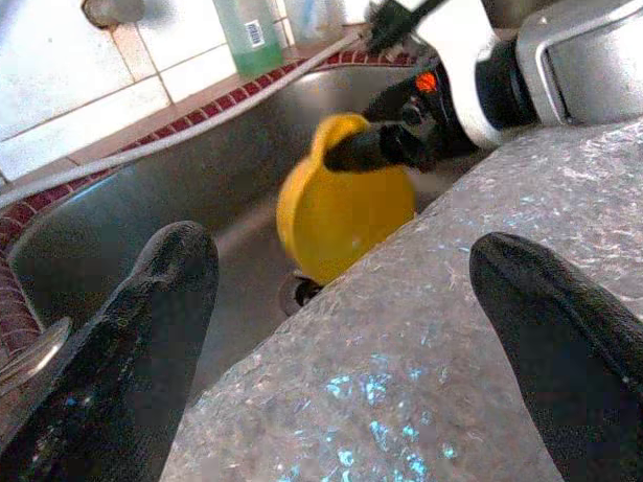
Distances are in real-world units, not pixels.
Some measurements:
<question>Work out how far the spot at pixel (x=249, y=198) is from the spot at pixel (x=410, y=231). Answer in a sentence.</question>
<answer>Measured point to point, the spot at pixel (x=249, y=198) and the spot at pixel (x=410, y=231) are 0.381 m apart.</answer>
<question>Camera-to-spot at pixel (x=326, y=458) range? Answer in a sentence.</question>
<answer>The depth at the spot at pixel (x=326, y=458) is 0.097 m.</answer>
<question>is the spot at pixel (x=249, y=198) more distant from the lens than the spot at pixel (x=410, y=231)</question>
<answer>yes</answer>
<question>At what distance from the camera does the spot at pixel (x=254, y=453) appear? Answer in a sentence.</question>
<answer>The range from the camera to the spot at pixel (x=254, y=453) is 0.098 m.</answer>
<question>Distance from camera to the spot at pixel (x=544, y=190): does it exceed 0.3 m?</question>
<answer>no</answer>
<question>How far from the camera would you say the spot at pixel (x=143, y=193) is? Answer in a sentence.</question>
<answer>The range from the camera to the spot at pixel (x=143, y=193) is 0.420 m.</answer>
<question>What's the distance to the spot at pixel (x=384, y=276) from the camera position? Answer in a sentence.</question>
<answer>The camera sees the spot at pixel (x=384, y=276) at a depth of 0.132 m.</answer>
